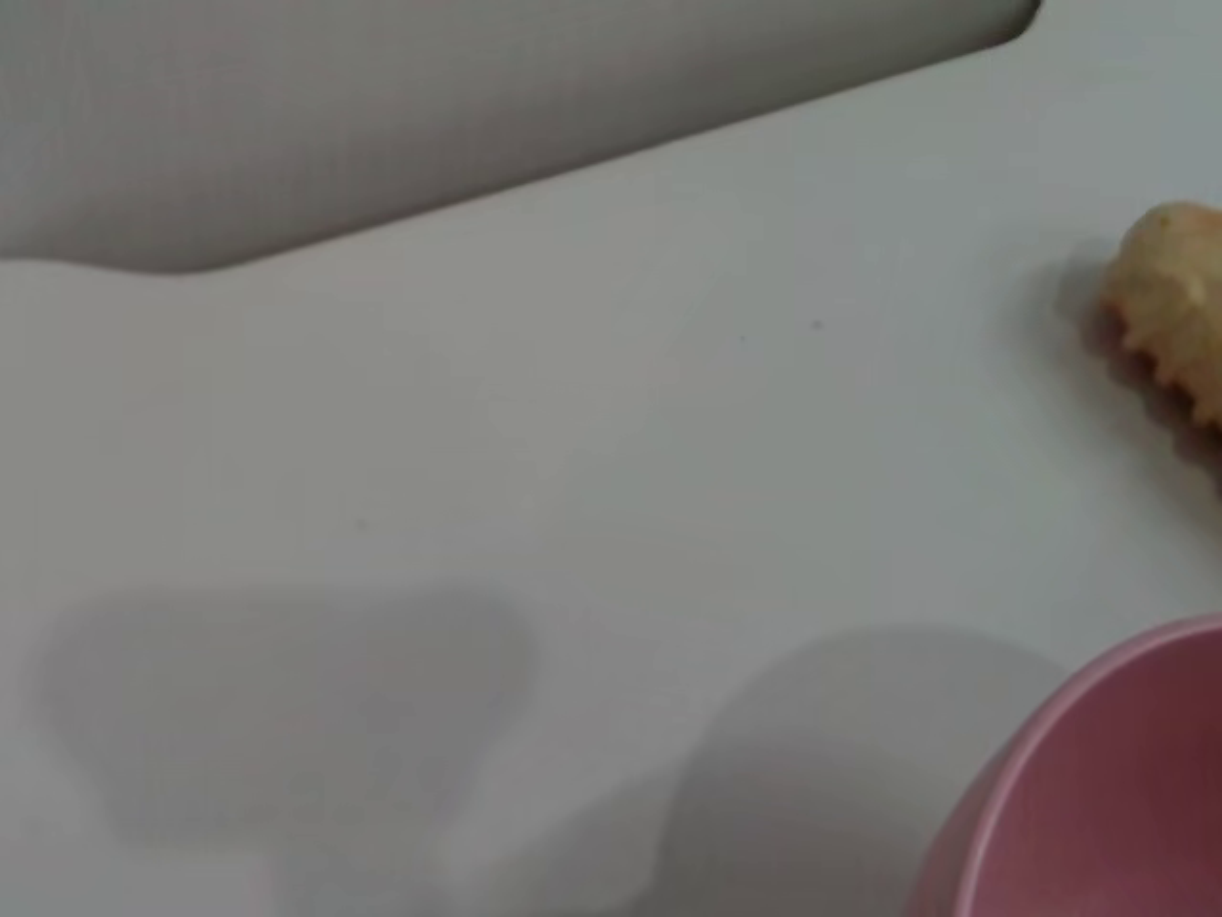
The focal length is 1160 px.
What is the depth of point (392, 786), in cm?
25.0
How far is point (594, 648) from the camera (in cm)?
27.4
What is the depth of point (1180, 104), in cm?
42.4
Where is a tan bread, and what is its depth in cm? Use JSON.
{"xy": [1165, 276], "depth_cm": 32.9}
